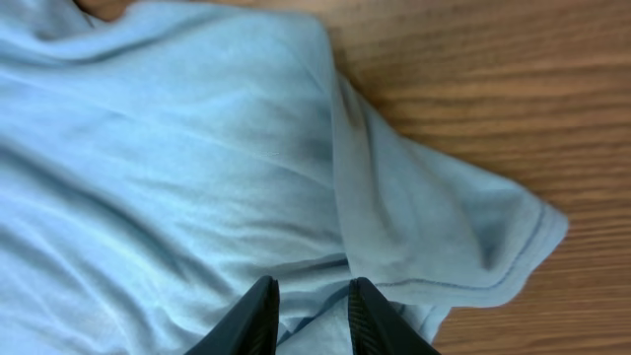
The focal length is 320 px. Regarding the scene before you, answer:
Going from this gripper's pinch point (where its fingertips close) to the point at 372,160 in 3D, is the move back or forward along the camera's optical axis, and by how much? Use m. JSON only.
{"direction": "forward", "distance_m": 0.064}

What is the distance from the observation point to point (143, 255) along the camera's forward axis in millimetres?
196

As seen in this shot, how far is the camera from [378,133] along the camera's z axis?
6.11 inches

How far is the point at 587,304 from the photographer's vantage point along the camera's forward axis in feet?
0.612

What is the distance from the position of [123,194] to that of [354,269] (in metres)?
0.138

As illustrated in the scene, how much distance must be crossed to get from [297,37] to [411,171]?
8.4cm

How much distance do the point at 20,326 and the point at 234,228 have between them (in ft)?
0.603

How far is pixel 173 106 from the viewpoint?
163mm

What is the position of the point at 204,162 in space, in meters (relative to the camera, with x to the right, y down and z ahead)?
(-0.058, -0.008, 0.173)

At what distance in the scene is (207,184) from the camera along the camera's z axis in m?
0.177

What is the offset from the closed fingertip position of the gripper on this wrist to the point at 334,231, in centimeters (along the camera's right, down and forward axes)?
(1.3, -0.4, 8.6)

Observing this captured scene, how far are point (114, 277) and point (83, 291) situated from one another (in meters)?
0.028

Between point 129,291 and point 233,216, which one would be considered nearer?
point 233,216

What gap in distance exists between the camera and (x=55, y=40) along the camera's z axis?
0.154 m

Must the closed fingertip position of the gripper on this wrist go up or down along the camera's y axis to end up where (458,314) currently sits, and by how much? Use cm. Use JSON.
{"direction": "down", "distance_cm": 5.0}

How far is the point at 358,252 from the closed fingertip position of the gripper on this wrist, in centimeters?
7.9

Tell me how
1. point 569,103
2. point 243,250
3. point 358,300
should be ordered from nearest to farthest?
point 358,300 → point 569,103 → point 243,250

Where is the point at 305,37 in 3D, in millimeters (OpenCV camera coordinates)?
(-3, -63, 146)

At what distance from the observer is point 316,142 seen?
0.540 ft

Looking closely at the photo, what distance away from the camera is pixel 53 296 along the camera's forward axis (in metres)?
0.214

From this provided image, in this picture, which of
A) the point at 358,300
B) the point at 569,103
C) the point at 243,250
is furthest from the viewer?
the point at 243,250

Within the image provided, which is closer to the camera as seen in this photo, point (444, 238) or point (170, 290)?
point (444, 238)

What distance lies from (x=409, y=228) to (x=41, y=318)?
0.839 feet

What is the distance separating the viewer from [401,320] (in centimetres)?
6.5

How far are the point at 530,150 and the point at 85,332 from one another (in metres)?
0.303

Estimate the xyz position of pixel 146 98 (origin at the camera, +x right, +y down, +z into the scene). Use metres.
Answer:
(-0.084, -0.040, 0.161)

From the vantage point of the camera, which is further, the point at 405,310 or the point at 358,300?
the point at 405,310
